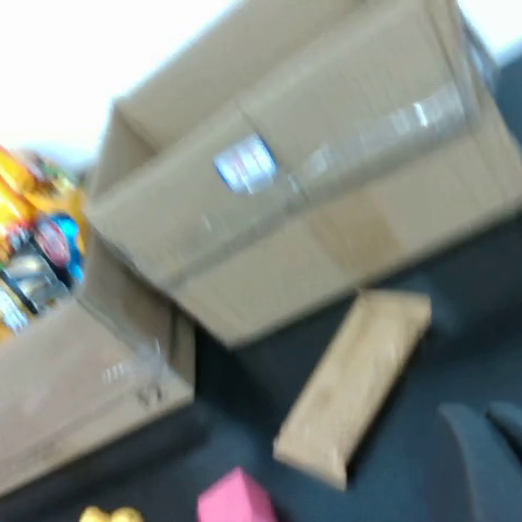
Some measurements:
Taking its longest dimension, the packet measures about 14.4 centimeters.
